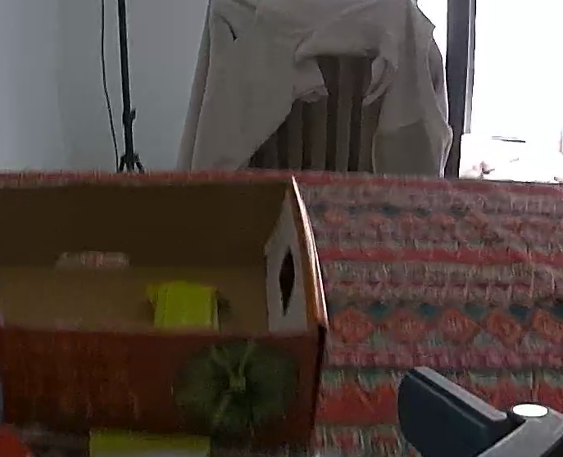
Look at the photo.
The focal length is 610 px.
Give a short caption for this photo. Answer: Open box on a patterned cloth
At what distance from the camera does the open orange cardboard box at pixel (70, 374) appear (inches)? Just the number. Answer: 10.4
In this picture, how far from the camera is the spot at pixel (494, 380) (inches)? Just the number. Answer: 13.5
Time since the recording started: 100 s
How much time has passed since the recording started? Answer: 100 s have passed since the recording started.
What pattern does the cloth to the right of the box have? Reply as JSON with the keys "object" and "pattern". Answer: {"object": "cloth", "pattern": "horizontal bands with rows of diamonds"}
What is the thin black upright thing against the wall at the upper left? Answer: It looks like a slim black stand or tripod pole.
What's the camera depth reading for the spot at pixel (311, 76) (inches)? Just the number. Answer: 47.8
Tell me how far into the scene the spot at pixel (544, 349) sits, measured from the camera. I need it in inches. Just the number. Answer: 14.7
